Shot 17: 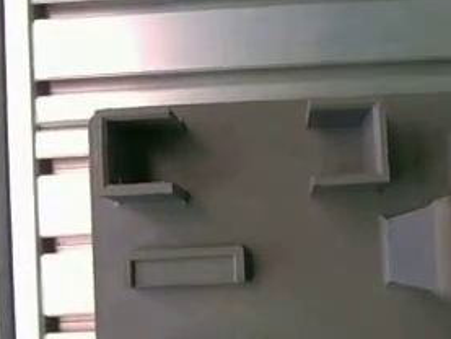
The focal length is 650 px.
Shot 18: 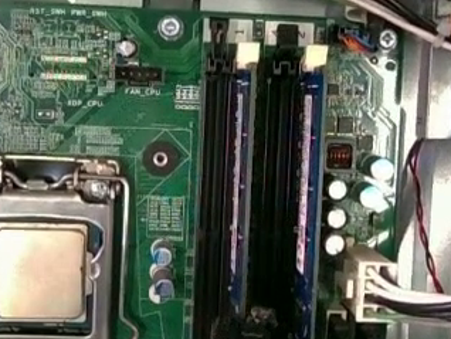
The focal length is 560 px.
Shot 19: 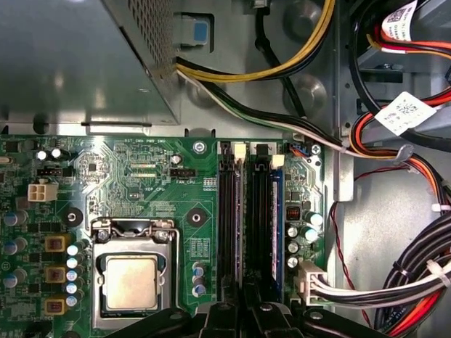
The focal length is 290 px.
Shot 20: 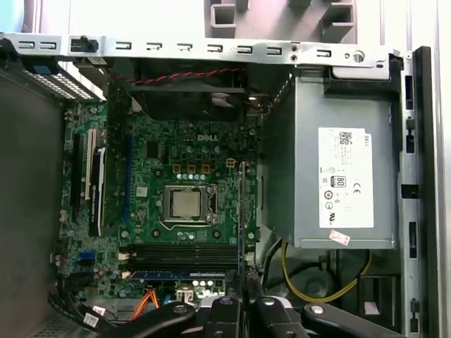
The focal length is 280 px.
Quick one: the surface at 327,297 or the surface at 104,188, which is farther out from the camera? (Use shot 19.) The surface at 104,188.
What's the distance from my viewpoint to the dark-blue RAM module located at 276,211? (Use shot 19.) Approx. 6.2 inches.
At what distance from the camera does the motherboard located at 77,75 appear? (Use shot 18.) Approx. 7.1 inches.
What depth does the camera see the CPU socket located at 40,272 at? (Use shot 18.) Approx. 7.2 inches.
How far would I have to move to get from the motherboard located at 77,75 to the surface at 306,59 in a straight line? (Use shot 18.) Approx. 2.9 inches.
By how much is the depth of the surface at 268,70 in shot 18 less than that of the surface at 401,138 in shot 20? 1.4 inches.
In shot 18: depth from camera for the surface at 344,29 Approx. 7.2 inches.
